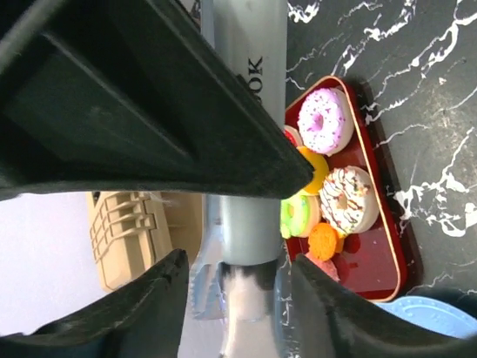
What advance is still needed to bring the fingertips level with the pink donut at (x=325, y=118) in inches? Reply in plain English.
About 9 in along the axis.
Exercise: find the lateral displacement from the fingertips to the pink donut at (x=325, y=118). In inches, please. Reply in plain English.
3 in to the right, approximately.
How far to the side of the end effector does the dark red tray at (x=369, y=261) lie in inches? Reply in plain English.
About 5 in to the right, I think.
